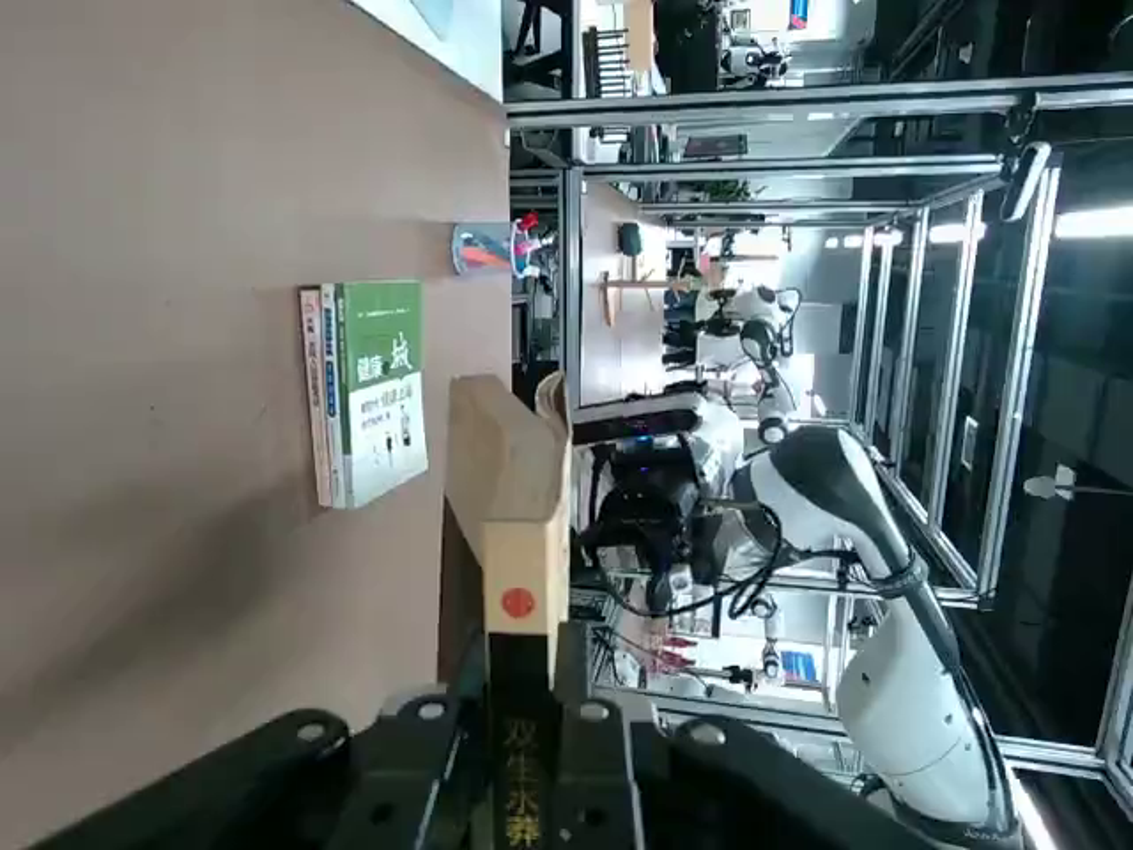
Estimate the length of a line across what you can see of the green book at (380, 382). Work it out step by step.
Actual size: about 23.6 cm
Edge pixels: (376, 283), (385, 493)
Apparent size = sqrt((385 - 376)^2 + (493 - 283)^2) = 210 px
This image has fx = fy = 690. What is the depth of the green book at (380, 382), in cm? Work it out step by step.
Distance from the camera = focal length * actual size / apparent size = 690 * 23.6 / 210 = 77.5 cm
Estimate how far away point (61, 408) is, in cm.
44.3
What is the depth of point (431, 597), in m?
1.039
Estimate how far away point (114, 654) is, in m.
0.492
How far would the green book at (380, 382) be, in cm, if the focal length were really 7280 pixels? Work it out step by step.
Distance from the camera = focal length * actual size / apparent size = 7280 * 23.6 / 210 = 818.1 cm
